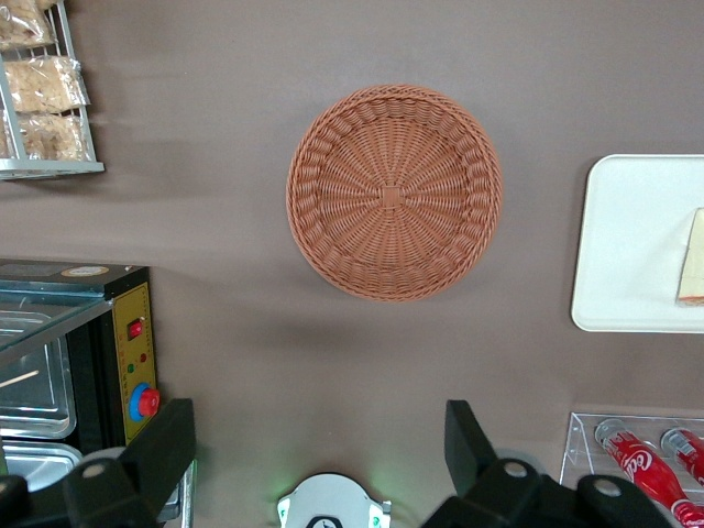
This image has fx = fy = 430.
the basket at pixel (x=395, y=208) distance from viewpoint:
24.6 inches
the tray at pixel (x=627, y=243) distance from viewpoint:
24.8 inches
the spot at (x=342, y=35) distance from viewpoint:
23.1 inches
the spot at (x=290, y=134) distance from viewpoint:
24.5 inches
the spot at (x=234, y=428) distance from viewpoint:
29.3 inches
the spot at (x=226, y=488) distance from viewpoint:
30.5 inches
